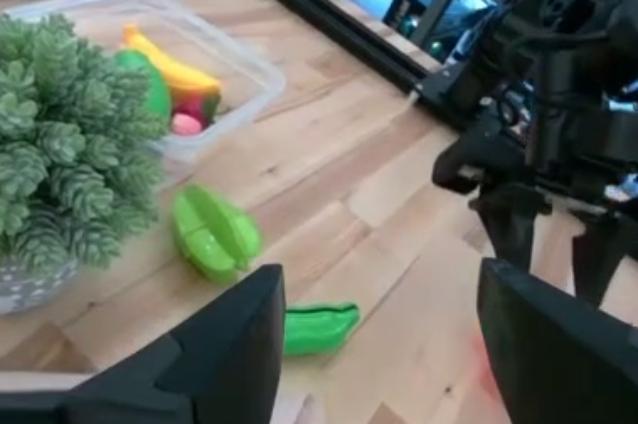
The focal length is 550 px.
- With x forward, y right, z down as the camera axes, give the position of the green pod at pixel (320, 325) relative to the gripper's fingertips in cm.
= (23.4, -1.5, 6.6)
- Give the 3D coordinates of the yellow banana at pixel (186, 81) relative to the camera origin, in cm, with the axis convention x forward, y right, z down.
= (46.9, -12.3, -9.4)
